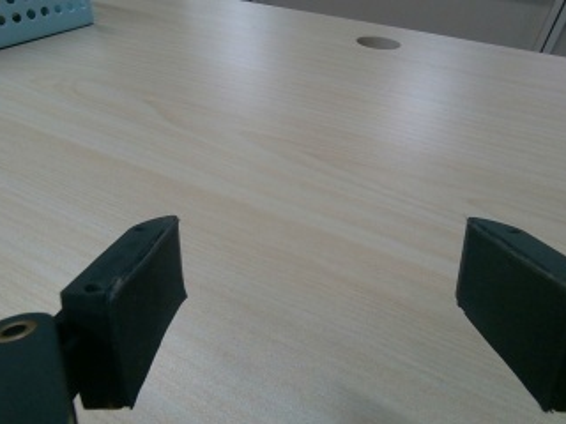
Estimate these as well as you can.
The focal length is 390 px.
1. Give me the direct distance from point column 298, row 347 to point column 142, row 140. Use cm. Just the number.
16.9
2. Guess how far point column 172, row 105 is from the lens. Use cm. Just the number.
28.2
3. What's farther from the viewpoint: point column 345, row 405 or point column 312, row 311?
point column 312, row 311
4. What depth does the camera see point column 140, row 68 at (cm)? Just the number.
33.5
5. How much more depth does point column 152, row 200 have than point column 298, row 347 (cm)? Just the number.
6.0
6. How far into the scene is point column 142, row 140, counting from the camera (cm)? Just the number.
24.2
7. How far are point column 172, row 105 and point column 140, row 68 from each other (cm)? Just the number.
8.3
8. Give the 3D distance separating point column 152, row 200 and point column 345, row 405. Use cm. Just the number.
13.3
